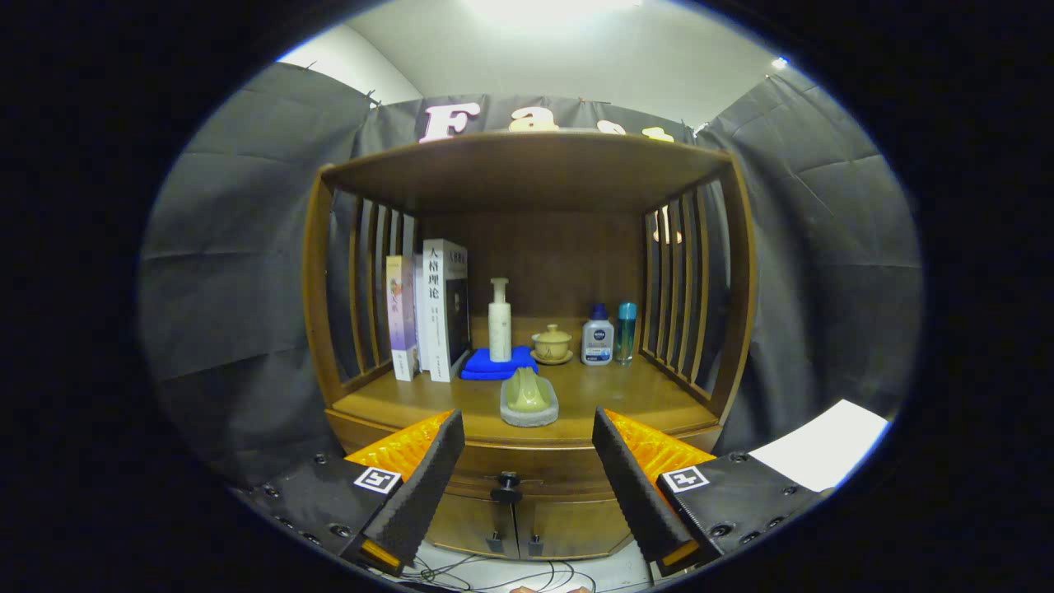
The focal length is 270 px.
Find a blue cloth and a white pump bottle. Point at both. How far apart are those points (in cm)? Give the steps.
Blue cloth: at (481, 369), depth ≈ 44.7 cm
White pump bottle: at (499, 310), depth ≈ 50.1 cm
Offset across the image ≈ 11.9 cm
Depth offset = 50.1 − 44.7 = 5.4 cm
Distance = √(offset across the image² + depth offset²) = √(11.9² + 5.4²) = 13.1 cm
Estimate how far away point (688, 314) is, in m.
0.392
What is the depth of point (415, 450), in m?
0.092
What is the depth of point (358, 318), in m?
0.371
